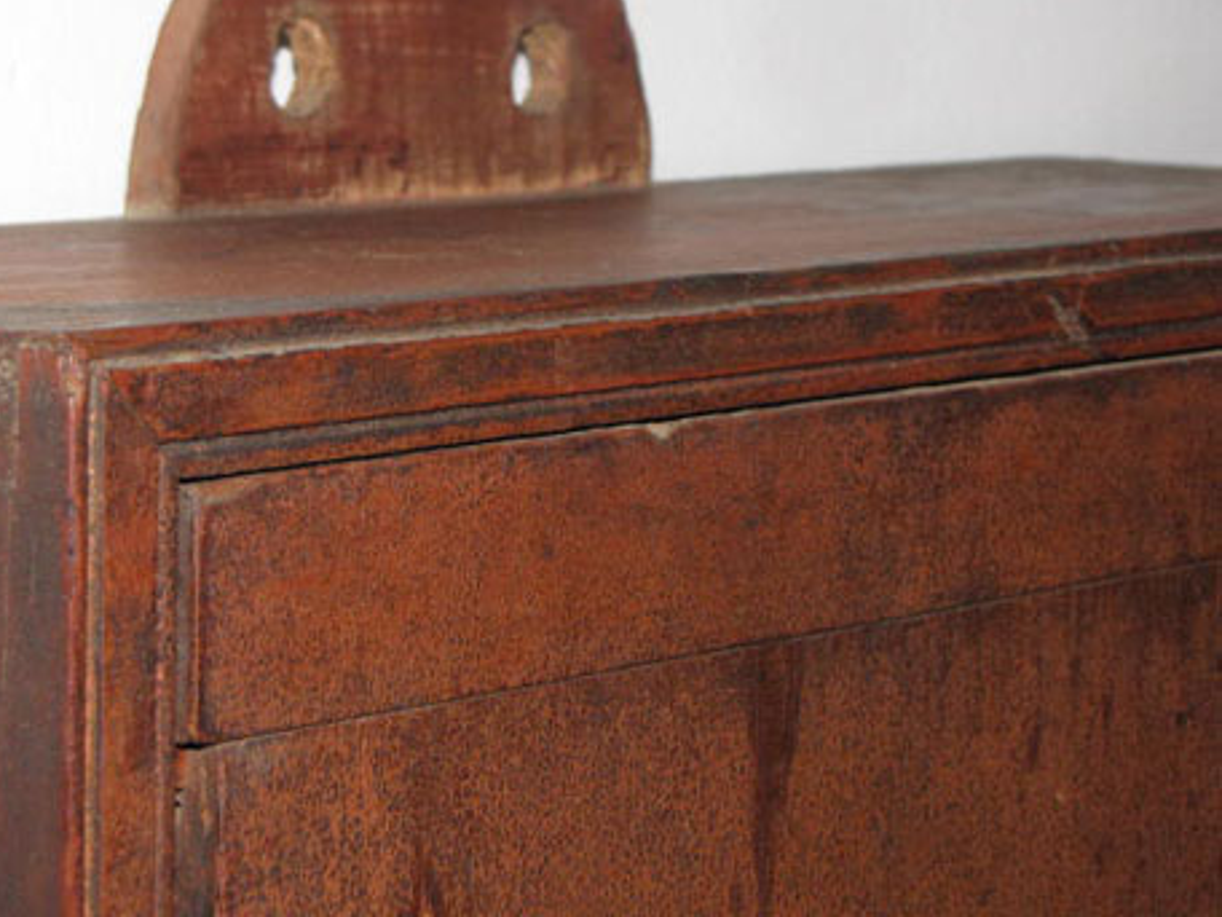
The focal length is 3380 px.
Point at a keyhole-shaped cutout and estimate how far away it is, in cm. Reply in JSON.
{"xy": [301, 68], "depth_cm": 79.5}
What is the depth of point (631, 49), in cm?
86.4
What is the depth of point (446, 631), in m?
0.601
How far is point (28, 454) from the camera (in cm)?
55.7
